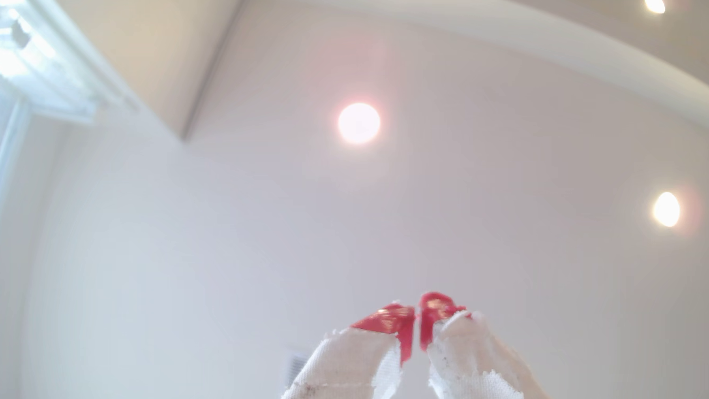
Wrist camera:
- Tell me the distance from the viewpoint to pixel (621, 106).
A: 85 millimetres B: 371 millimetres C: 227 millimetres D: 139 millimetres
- B
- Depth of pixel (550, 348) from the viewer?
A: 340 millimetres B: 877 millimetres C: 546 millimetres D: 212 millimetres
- A
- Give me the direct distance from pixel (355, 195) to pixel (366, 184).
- 11 millimetres
